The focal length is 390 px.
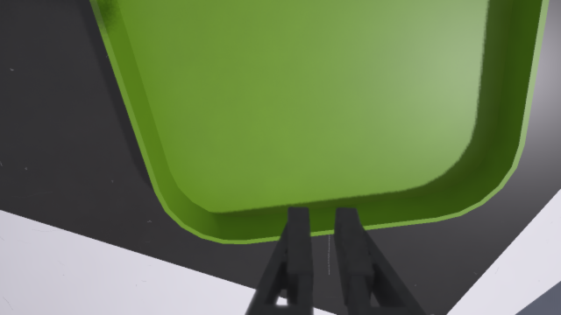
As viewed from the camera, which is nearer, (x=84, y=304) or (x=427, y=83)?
(x=427, y=83)

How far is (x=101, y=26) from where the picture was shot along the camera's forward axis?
8.40 inches

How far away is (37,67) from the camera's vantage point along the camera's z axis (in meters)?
0.255

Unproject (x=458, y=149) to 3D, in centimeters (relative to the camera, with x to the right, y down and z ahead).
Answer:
(13.0, -0.6, 28.3)

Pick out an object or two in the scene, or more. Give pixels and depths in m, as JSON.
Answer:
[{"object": "tray", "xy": [323, 106], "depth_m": 0.267}]

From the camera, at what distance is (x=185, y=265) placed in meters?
0.335

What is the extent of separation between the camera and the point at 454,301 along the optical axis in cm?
35.9

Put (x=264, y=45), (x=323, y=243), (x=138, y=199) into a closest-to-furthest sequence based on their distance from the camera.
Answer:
(x=264, y=45)
(x=138, y=199)
(x=323, y=243)

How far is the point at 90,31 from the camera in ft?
0.803

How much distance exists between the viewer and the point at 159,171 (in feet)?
0.878

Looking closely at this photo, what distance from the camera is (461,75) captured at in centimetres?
25.8

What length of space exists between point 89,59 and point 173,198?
0.109 metres

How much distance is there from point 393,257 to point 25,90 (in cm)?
30.9

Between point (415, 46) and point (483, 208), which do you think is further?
point (483, 208)

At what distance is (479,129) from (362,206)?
100 mm

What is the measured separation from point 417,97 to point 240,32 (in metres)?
0.126

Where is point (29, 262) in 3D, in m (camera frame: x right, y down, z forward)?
(-0.215, 0.090, 0.331)

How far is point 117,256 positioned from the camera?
0.330m
